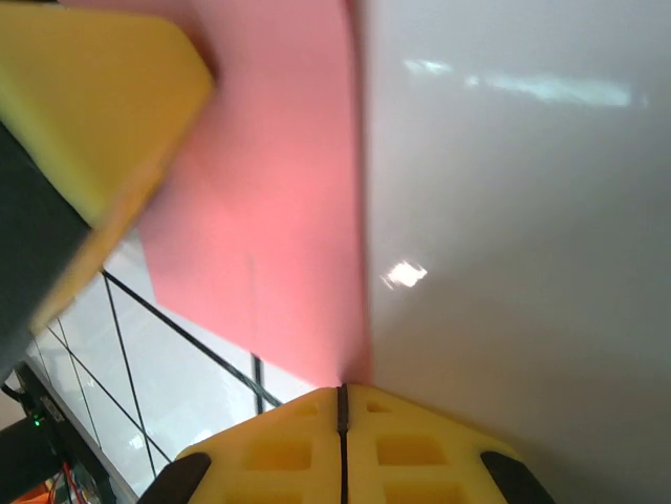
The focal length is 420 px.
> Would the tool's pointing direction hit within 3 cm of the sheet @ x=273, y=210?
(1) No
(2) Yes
(1) No
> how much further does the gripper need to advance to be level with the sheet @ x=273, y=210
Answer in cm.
1.7 cm
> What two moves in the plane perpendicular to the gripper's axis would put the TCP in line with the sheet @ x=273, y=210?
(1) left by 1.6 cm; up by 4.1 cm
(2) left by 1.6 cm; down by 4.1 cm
(1) left by 1.6 cm; up by 4.1 cm
